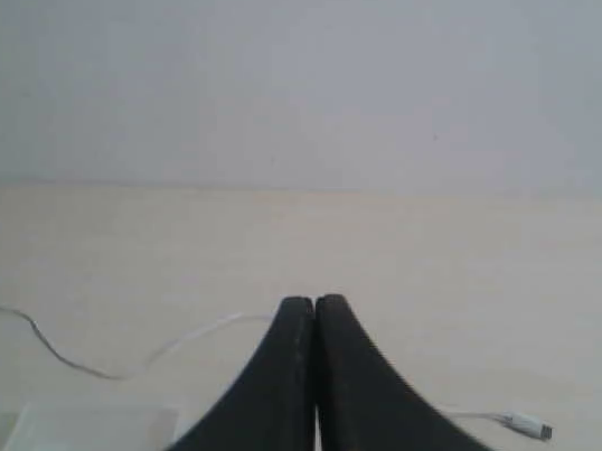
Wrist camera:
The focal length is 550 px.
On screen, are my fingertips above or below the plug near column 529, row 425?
above

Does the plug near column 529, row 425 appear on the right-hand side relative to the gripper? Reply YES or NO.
YES

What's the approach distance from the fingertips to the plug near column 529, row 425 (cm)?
roughly 20.0cm

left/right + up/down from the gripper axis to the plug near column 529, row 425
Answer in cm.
right 15.6cm, down 21.8cm

